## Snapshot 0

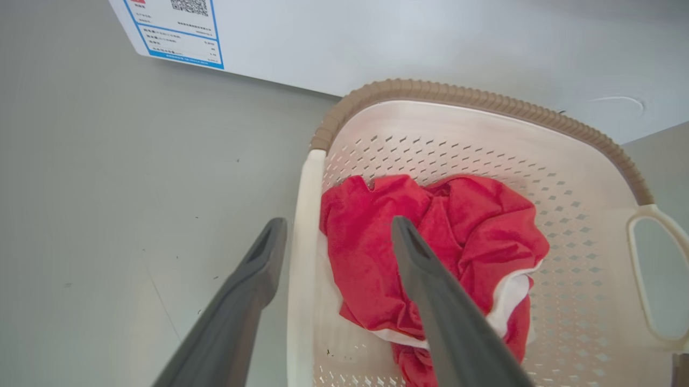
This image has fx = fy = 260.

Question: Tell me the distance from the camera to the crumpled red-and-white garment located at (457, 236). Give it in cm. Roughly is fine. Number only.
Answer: 21

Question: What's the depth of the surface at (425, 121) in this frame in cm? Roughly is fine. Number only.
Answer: 18

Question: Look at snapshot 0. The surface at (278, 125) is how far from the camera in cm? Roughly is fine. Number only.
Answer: 28

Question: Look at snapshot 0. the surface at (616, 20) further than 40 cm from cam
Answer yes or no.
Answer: No

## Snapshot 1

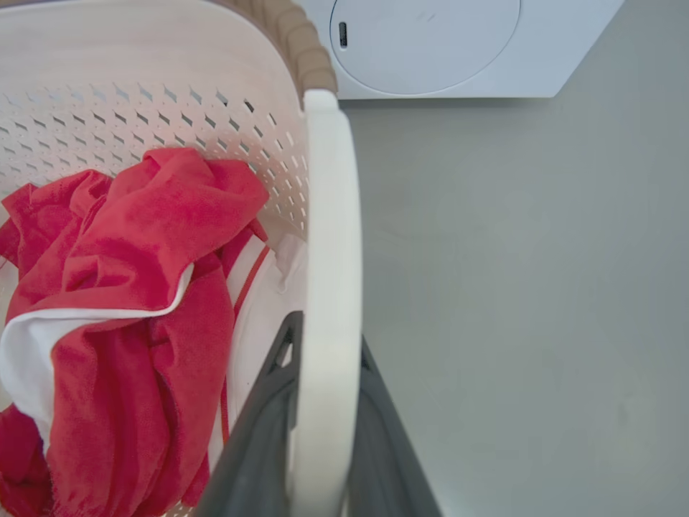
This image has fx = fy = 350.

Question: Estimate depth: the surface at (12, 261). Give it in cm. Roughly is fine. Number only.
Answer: 19

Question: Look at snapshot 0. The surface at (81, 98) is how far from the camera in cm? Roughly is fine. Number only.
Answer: 24

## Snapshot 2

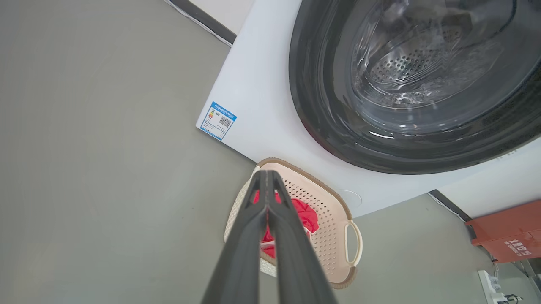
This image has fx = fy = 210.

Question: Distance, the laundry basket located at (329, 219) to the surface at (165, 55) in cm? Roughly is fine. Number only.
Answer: 69

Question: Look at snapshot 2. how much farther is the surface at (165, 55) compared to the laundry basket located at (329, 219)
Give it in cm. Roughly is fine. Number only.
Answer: 10

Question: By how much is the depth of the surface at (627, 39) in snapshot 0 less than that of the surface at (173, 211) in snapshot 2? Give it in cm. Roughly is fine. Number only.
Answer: 26

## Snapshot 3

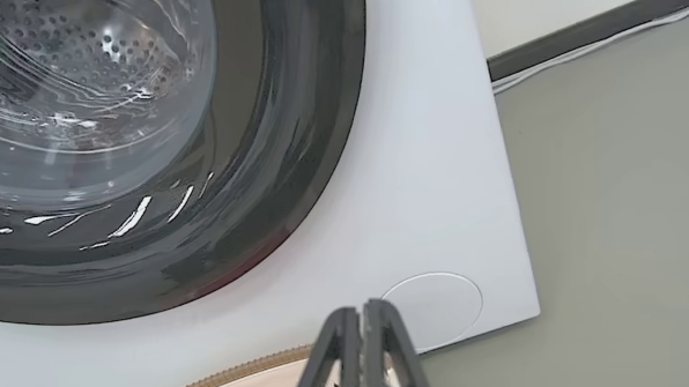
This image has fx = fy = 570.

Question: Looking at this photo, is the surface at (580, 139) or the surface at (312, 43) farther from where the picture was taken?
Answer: surface at (580, 139)

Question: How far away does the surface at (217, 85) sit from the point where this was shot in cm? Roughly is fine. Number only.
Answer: 38

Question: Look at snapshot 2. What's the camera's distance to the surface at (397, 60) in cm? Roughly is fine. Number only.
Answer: 39

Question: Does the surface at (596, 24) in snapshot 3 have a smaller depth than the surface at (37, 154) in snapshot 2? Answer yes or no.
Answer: No

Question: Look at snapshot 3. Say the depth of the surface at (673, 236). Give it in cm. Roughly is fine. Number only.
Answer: 55

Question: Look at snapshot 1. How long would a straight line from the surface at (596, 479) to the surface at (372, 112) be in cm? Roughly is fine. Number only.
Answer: 24

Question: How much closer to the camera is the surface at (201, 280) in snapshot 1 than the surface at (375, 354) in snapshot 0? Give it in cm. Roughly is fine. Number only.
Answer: 8

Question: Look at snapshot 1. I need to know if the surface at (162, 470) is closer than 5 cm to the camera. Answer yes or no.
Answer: No

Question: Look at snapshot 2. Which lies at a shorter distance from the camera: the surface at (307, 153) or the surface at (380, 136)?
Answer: surface at (380, 136)

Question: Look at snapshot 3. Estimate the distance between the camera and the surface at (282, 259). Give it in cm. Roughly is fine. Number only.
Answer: 48

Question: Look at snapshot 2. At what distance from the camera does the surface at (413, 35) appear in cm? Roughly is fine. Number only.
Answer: 36

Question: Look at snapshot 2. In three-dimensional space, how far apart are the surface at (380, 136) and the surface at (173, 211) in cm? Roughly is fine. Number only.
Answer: 47

